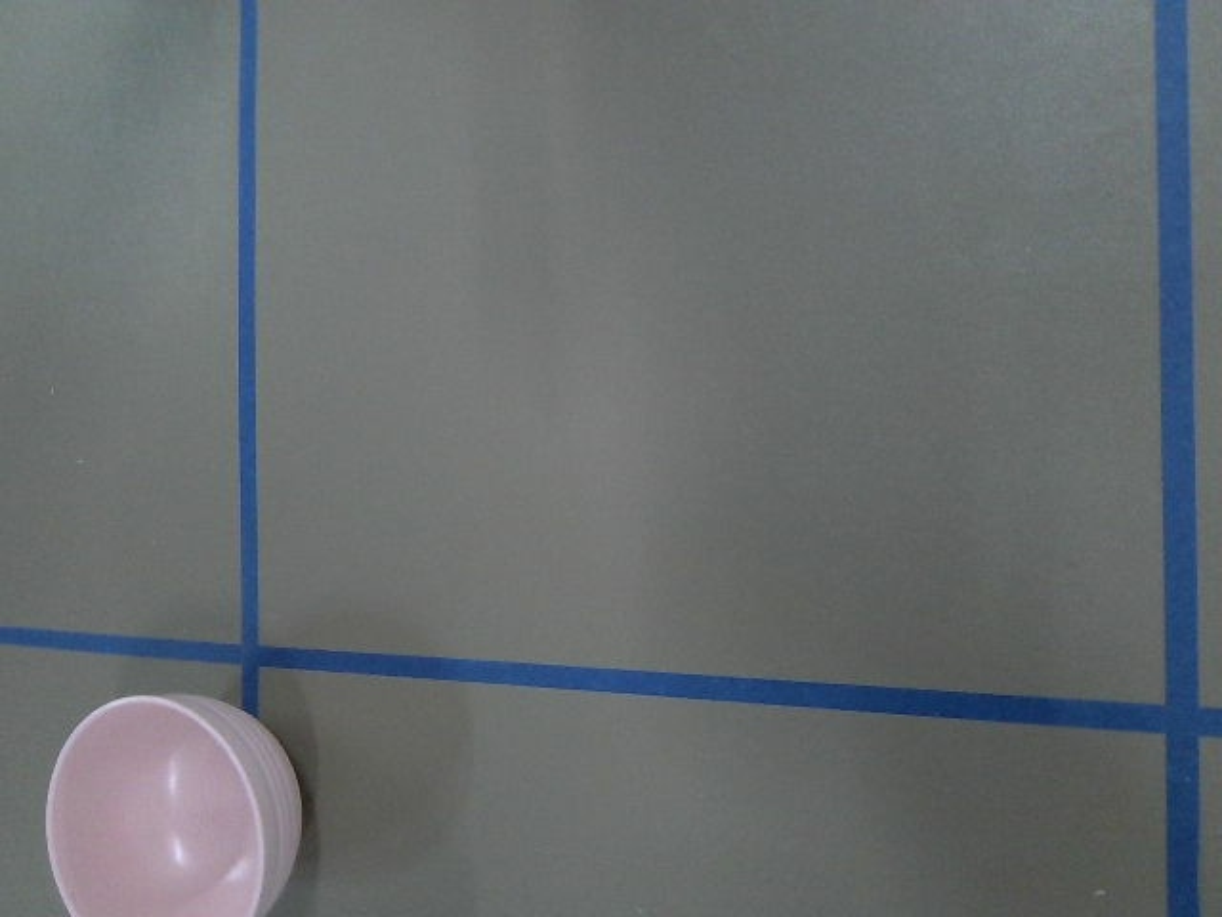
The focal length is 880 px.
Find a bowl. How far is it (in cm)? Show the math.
Pixel: (172, 797)
Edge pixels: (46, 806), (300, 806)
Apparent size = 300 - 46 = 254 px
Real size ≈ 11.9 cm
Distance = focal length · real size / apparent size = 880 · 11.9 / 254 = 41.2 cm
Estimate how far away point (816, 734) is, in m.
0.342
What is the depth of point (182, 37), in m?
0.451
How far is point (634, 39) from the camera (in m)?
0.372
